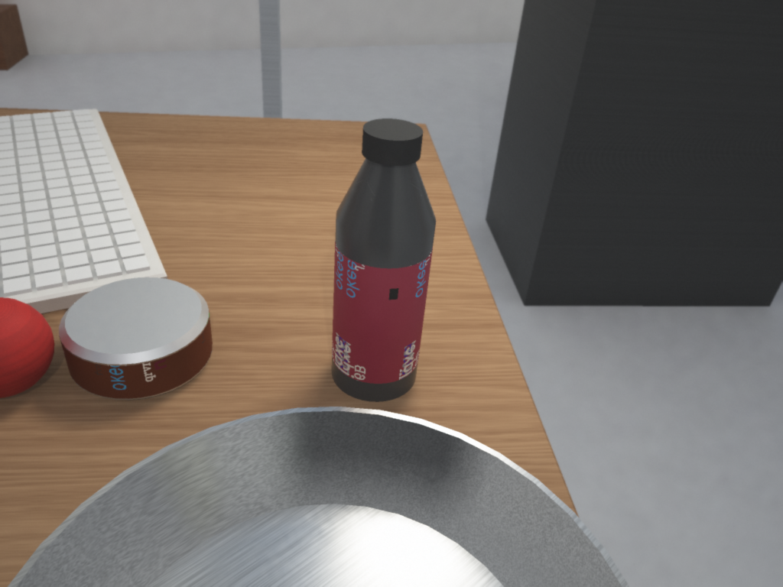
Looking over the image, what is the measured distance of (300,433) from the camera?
318 mm

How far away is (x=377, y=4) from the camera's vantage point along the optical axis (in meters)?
3.41

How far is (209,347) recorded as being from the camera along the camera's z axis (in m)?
0.40

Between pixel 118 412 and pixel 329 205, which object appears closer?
pixel 118 412

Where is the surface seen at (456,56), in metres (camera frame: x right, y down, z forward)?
(0.352, -1.280, 3.482)

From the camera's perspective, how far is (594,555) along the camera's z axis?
267 mm

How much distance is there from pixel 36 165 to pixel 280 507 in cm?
43.3

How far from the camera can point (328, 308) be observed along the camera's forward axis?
0.47 m

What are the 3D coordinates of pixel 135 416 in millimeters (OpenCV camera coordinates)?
(-145, 70, 367)

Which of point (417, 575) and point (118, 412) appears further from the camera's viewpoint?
point (118, 412)

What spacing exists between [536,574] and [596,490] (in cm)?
93.5

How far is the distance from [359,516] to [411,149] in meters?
0.18

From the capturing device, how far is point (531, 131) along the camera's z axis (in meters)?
1.54

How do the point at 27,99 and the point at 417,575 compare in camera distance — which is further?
the point at 27,99

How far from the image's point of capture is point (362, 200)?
1.074 feet

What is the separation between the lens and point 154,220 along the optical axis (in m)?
0.55

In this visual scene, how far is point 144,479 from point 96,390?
0.11 meters
